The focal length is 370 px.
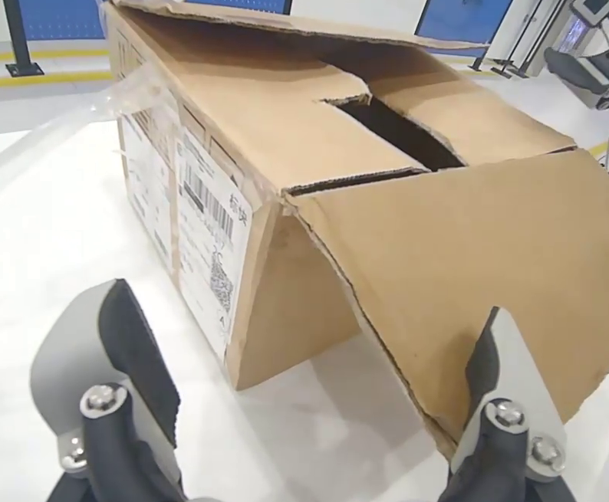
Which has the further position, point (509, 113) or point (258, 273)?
point (509, 113)

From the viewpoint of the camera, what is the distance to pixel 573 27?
500.3 centimetres

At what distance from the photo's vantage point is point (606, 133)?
3950 mm

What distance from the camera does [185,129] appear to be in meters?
0.20

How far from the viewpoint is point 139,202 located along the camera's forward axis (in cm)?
31.8

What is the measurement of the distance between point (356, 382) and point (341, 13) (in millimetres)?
3035

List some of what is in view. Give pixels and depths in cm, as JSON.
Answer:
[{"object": "box", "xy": [237, 87], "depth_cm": 20.6}]

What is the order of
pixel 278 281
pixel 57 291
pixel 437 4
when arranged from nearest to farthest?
pixel 278 281 < pixel 57 291 < pixel 437 4

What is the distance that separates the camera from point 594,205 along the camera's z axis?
0.23 metres

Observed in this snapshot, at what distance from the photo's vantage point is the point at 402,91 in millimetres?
321

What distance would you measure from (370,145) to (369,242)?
0.06 meters

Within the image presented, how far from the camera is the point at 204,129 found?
0.592 ft

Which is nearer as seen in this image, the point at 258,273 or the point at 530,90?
the point at 258,273

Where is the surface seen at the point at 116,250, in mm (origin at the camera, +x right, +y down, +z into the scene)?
(-162, -1, 315)

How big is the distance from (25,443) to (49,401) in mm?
176

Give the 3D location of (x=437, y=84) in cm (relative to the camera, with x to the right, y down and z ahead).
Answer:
(12.0, -15.0, 34.5)

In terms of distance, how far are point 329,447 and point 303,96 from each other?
0.22 m

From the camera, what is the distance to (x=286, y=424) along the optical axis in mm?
239
